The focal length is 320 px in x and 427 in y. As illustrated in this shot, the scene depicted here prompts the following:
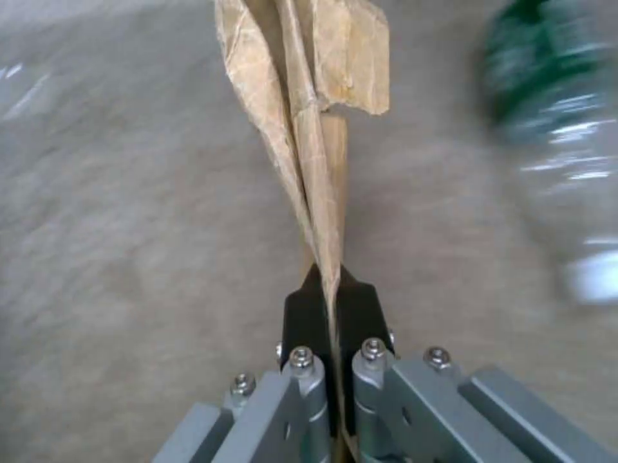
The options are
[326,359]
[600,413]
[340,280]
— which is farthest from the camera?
[600,413]

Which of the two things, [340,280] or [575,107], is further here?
[575,107]

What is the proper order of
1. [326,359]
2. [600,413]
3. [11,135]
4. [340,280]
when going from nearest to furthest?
[326,359], [340,280], [600,413], [11,135]

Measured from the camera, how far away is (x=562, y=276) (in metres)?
0.199

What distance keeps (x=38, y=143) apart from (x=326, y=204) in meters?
0.244

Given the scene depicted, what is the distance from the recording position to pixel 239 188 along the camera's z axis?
22.1 centimetres

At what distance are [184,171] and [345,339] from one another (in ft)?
0.579

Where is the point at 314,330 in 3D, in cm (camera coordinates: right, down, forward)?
(0.2, 2.3, 9.5)

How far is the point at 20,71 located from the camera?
0.841ft

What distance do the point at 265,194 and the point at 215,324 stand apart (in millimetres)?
73

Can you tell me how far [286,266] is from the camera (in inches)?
7.98

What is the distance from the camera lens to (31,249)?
0.205m

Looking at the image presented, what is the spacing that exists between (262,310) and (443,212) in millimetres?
131

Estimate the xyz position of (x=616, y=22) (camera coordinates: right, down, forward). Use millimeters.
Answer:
(275, -137, 281)

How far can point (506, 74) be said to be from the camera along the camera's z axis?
0.195m

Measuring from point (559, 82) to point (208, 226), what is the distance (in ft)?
0.730

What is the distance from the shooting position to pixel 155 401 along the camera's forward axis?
17.5 cm

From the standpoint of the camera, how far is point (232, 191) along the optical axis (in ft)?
0.723

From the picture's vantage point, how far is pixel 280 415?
6.9 cm

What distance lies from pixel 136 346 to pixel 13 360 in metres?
0.070

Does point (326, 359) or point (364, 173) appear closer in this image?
point (326, 359)

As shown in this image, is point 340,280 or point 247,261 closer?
point 340,280

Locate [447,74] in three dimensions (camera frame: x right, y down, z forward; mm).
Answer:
(115, -94, 259)
